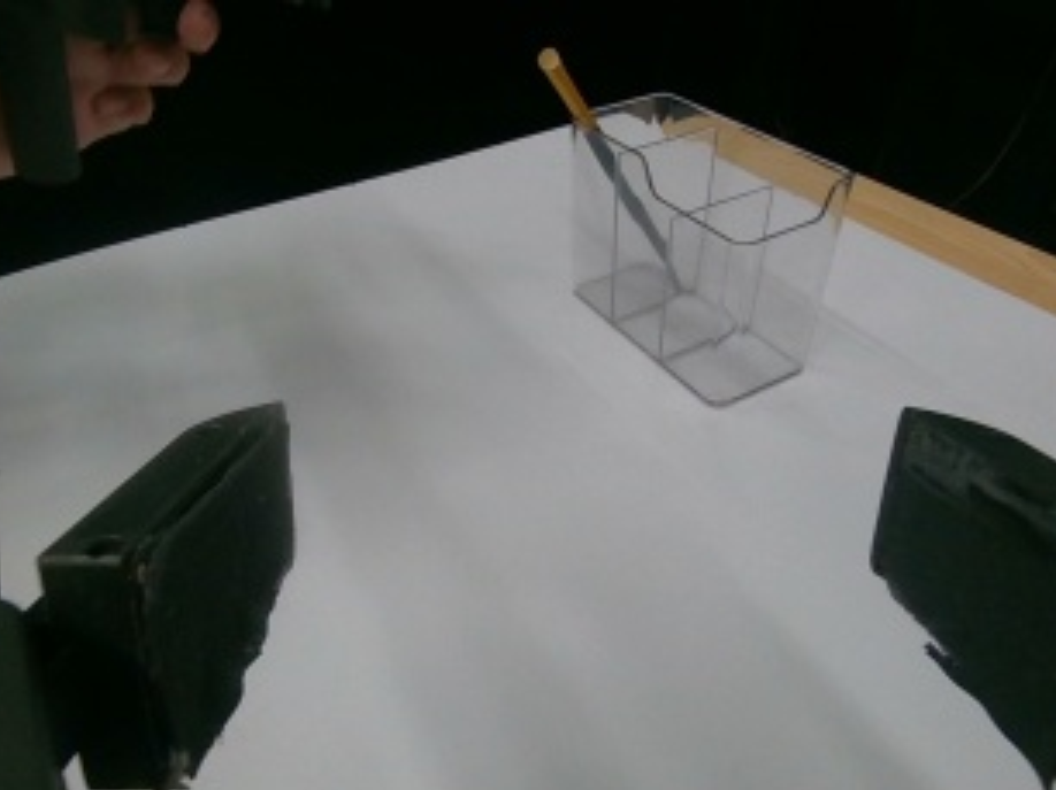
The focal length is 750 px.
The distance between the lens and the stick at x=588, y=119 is 36.7 cm.
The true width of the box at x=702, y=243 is 13.5 cm.
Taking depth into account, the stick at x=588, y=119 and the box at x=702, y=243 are 10.1 cm apart.
